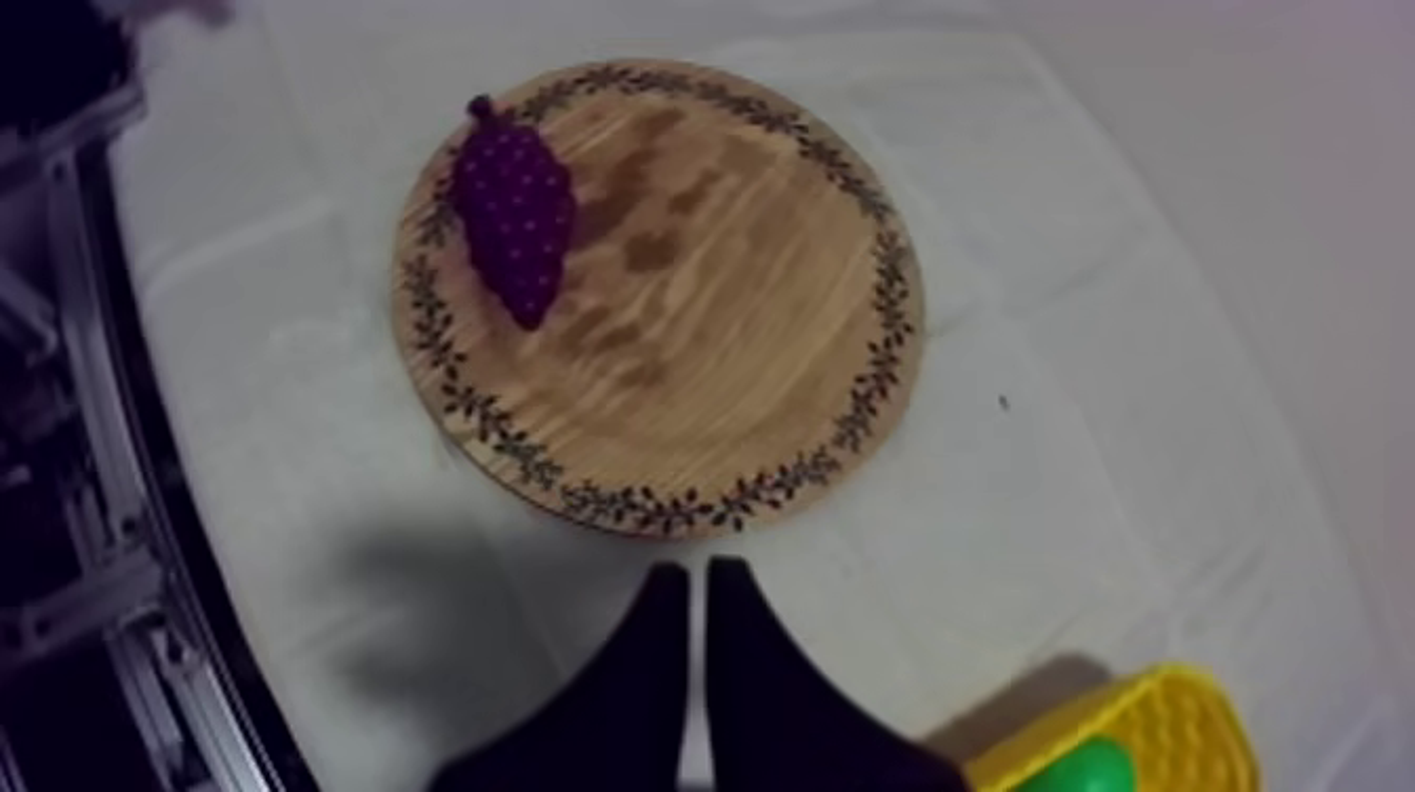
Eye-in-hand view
The true width of the board at pixel 695,317 is 11.9 inches.
